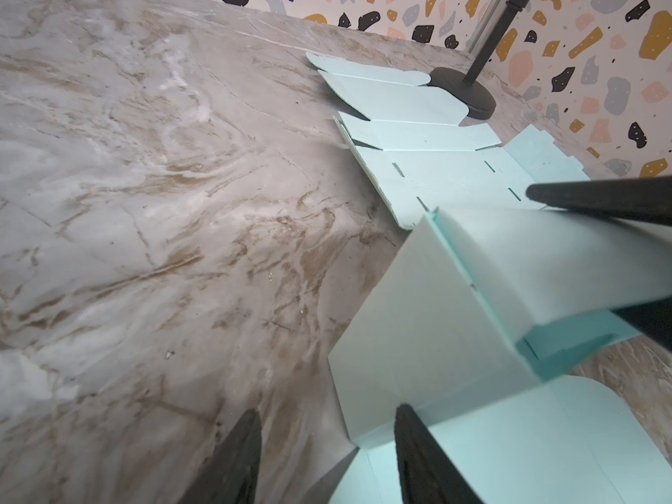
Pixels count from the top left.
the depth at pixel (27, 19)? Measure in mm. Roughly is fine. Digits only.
235
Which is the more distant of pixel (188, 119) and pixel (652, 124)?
pixel (652, 124)
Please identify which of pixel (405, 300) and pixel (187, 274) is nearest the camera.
pixel (405, 300)
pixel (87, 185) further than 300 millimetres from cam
No.
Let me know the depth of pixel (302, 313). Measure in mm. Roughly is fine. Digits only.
162
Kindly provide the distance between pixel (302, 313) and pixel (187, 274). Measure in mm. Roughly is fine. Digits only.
66
